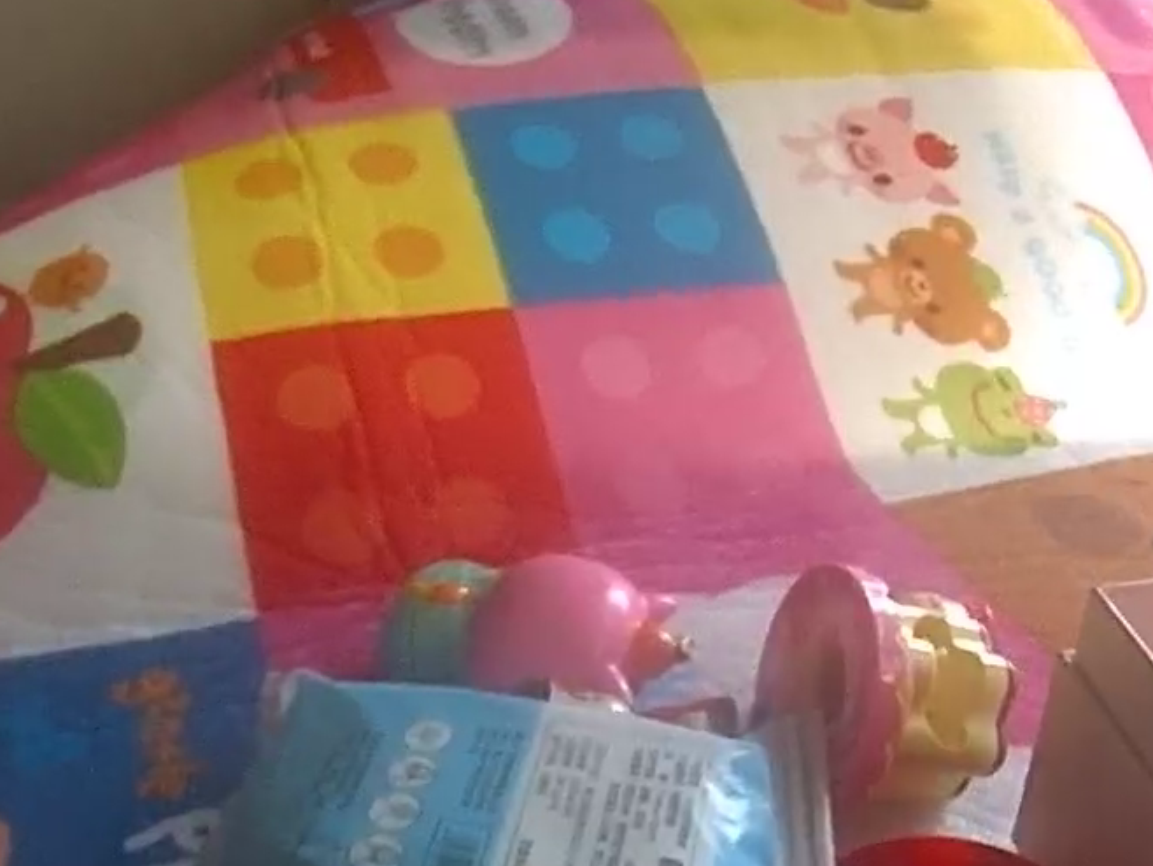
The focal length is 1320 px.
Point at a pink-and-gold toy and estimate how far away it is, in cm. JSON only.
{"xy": [908, 693], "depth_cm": 26.0}
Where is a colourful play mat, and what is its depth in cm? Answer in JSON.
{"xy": [573, 284], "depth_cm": 43.3}
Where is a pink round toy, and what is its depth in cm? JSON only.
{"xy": [556, 624], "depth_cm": 30.1}
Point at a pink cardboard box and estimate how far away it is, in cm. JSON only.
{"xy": [1152, 772], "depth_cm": 21.9}
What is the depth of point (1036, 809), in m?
0.263
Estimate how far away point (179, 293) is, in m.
0.400
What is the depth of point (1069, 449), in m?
0.451
